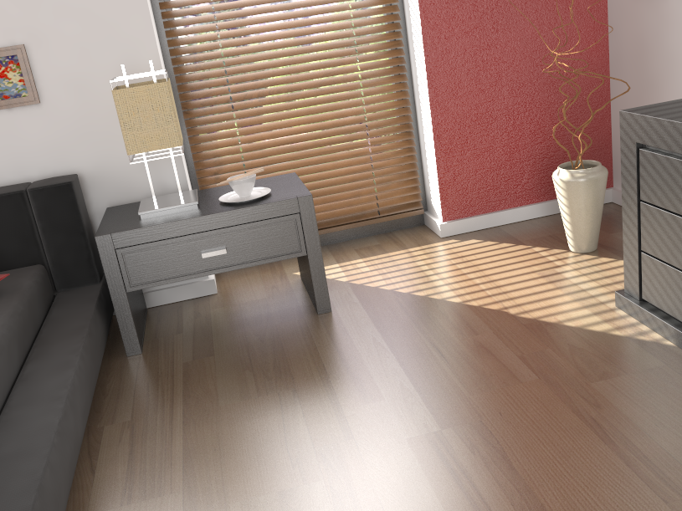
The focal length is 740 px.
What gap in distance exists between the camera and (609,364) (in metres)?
1.96

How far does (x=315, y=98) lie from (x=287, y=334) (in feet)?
3.66

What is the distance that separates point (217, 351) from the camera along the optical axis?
2.41 meters

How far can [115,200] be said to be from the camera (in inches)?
109

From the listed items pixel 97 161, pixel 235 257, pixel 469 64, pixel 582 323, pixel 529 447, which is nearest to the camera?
pixel 529 447

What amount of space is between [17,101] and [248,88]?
34.1 inches

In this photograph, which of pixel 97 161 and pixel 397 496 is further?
pixel 97 161

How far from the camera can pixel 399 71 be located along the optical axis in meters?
3.10

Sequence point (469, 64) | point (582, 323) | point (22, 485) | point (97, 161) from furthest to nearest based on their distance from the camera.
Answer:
point (469, 64)
point (97, 161)
point (582, 323)
point (22, 485)

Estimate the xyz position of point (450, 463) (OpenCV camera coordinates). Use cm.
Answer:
(25, 47, 166)

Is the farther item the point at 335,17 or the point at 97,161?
the point at 335,17

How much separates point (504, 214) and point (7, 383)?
206cm

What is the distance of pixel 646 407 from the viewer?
174cm

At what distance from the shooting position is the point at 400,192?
327 centimetres

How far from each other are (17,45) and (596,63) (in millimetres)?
2231

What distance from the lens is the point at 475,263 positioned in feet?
9.20

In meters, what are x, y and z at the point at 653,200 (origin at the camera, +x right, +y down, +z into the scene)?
(0.85, -0.15, 1.99)

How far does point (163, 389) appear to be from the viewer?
222cm

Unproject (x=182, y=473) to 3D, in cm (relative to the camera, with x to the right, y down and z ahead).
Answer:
(-38, 52, 178)

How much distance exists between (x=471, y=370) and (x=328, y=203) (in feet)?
4.49

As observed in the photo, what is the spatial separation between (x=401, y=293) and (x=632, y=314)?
789 millimetres

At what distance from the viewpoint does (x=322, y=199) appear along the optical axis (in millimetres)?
3209

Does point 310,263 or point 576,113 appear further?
point 576,113
